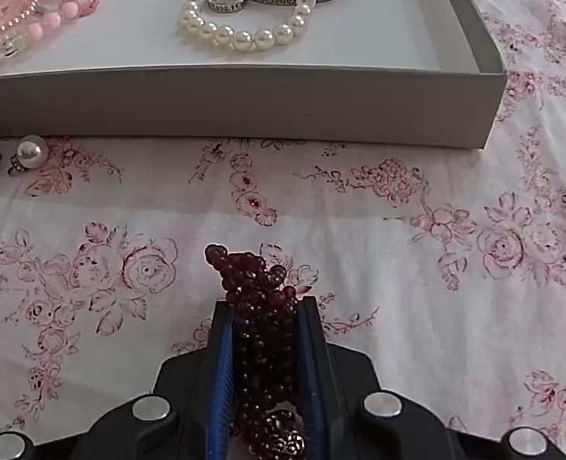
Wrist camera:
Which is closer to where the photo was taken from, the spot at (x=356, y=427) or the spot at (x=539, y=7)?
=> The nearer one is the spot at (x=356, y=427).
The spot at (x=138, y=42) closer than the spot at (x=510, y=163)?
=> no
Which is the far one, the spot at (x=436, y=8) or the spot at (x=130, y=90)?
=> The spot at (x=436, y=8) is more distant.
Based on this photo, what's the distance between the spot at (x=130, y=90) and the spot at (x=356, y=427)?
=> Approximately 12.9 cm.
How much distance separates the camera from the spot at (x=478, y=64)?
=> The depth is 16.5 cm.
Find the distance between the spot at (x=510, y=163) and the spot at (x=539, y=7).
=> About 14.9 cm.
